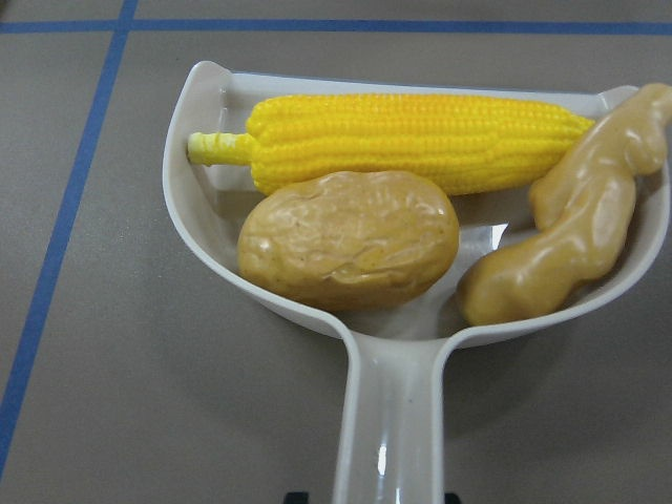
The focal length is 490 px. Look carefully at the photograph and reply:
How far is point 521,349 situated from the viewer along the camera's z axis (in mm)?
228

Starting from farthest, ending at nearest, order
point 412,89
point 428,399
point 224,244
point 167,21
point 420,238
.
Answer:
point 167,21, point 412,89, point 224,244, point 420,238, point 428,399

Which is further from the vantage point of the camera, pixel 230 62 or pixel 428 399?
pixel 230 62

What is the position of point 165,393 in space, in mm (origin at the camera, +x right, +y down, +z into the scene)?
(-79, 64, 227)

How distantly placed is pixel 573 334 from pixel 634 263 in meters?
0.052

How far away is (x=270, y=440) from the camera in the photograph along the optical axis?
0.217 meters

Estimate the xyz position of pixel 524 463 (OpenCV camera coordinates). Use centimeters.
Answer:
(8.1, 8.9, 20.9)

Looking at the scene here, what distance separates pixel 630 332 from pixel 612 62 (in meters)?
0.166

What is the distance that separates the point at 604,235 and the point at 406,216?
0.252 ft

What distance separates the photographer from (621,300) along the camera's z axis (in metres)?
0.235

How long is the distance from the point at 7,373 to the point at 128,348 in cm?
5.9

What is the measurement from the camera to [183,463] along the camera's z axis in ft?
0.704

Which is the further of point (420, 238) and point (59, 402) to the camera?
point (59, 402)

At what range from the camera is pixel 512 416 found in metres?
0.216

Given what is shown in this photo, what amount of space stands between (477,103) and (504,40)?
0.350 feet

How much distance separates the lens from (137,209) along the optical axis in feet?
0.871

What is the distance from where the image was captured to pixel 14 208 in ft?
0.883

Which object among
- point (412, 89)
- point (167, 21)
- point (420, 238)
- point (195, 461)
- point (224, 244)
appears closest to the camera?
point (420, 238)

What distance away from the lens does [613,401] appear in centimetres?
21.7

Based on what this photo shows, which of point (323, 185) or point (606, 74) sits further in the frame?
point (606, 74)

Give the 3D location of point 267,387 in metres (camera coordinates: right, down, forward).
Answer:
(-0.032, 0.062, 0.226)

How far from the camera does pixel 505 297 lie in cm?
19.9

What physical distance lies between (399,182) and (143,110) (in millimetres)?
177
